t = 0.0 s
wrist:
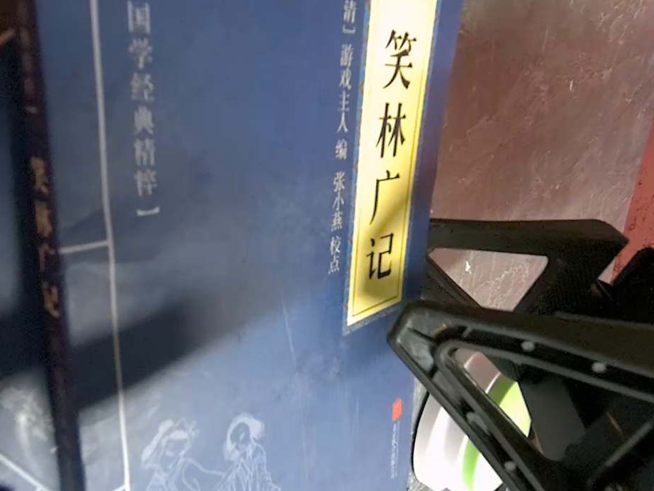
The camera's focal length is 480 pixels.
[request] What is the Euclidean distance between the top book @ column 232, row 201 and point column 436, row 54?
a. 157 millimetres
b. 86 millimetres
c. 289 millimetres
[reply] b.
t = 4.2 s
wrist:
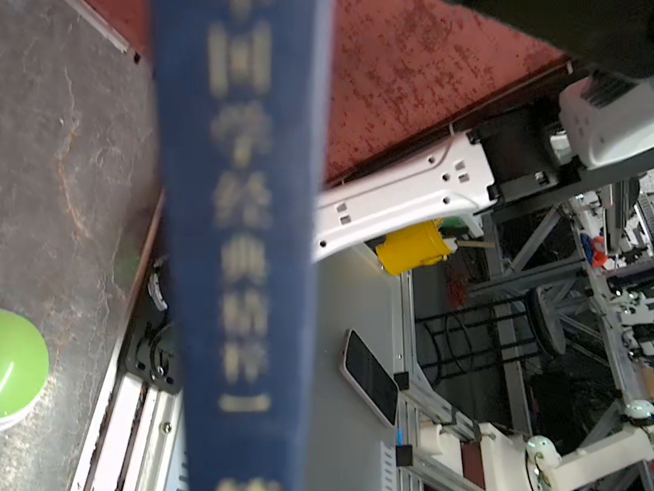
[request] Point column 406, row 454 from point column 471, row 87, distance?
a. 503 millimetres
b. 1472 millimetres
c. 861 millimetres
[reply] a.
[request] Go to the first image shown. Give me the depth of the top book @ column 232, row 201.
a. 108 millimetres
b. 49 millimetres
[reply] a.
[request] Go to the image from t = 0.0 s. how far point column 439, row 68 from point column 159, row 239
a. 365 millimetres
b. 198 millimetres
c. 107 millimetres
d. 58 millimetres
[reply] c.
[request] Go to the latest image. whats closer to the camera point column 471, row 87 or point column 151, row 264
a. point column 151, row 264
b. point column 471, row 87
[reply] a.
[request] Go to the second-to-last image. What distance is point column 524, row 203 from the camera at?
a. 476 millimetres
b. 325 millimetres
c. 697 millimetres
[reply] b.
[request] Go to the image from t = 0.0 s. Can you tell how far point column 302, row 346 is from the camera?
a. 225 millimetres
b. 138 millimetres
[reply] b.
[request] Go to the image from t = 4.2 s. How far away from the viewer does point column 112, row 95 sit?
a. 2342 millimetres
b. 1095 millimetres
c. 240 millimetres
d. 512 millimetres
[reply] d.
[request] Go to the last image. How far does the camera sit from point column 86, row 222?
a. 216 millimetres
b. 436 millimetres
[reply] b.
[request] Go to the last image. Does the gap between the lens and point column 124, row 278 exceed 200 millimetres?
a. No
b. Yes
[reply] b.
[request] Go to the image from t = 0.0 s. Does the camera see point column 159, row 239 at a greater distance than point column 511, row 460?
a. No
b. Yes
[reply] a.
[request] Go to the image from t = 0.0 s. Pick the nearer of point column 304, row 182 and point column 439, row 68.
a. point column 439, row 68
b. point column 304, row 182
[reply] b.
